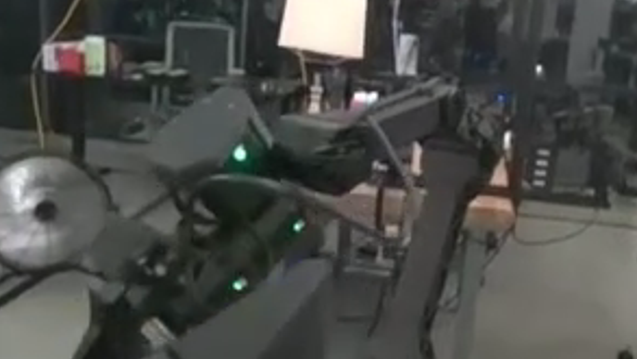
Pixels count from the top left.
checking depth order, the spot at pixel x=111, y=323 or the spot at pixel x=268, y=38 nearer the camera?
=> the spot at pixel x=111, y=323
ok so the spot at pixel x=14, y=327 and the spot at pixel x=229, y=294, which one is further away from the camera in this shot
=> the spot at pixel x=14, y=327
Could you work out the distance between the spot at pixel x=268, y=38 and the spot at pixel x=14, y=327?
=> about 2470 mm
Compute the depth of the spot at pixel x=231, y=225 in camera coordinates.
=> about 506 mm
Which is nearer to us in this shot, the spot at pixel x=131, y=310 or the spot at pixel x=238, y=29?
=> the spot at pixel x=131, y=310
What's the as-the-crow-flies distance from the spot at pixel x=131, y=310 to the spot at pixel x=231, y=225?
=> about 89 mm
